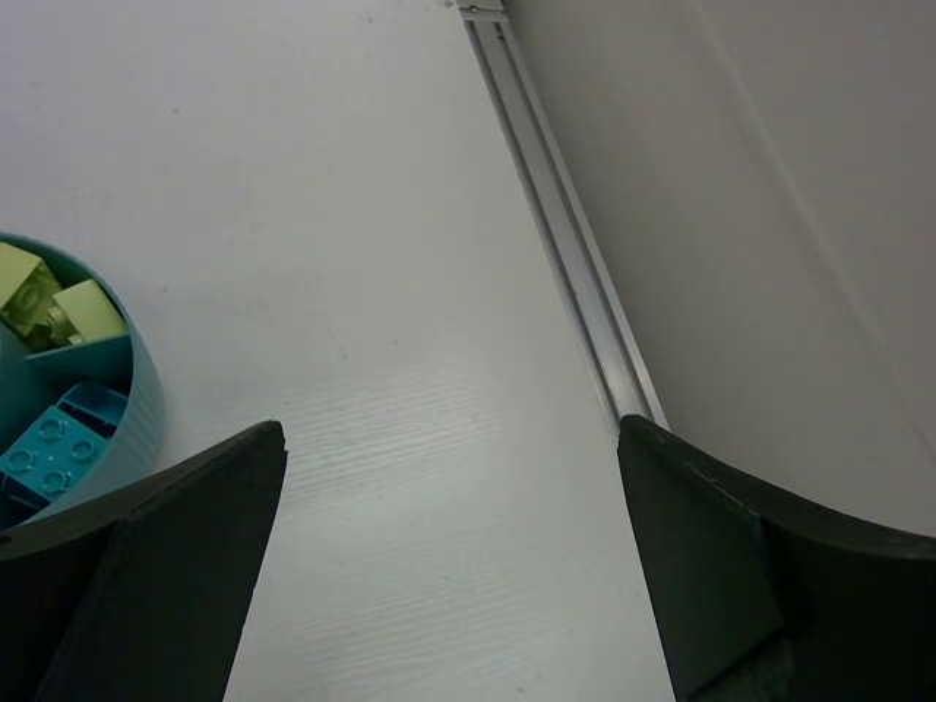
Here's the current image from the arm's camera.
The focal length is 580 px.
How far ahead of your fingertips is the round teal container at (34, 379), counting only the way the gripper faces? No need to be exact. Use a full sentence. Measured along the approach axis, the fingertips are short of the round teal container at (34, 379) by 7 centimeters.
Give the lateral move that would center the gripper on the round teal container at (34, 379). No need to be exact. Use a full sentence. The lateral move that lines the hand up with the round teal container at (34, 379) is 19 centimeters left.
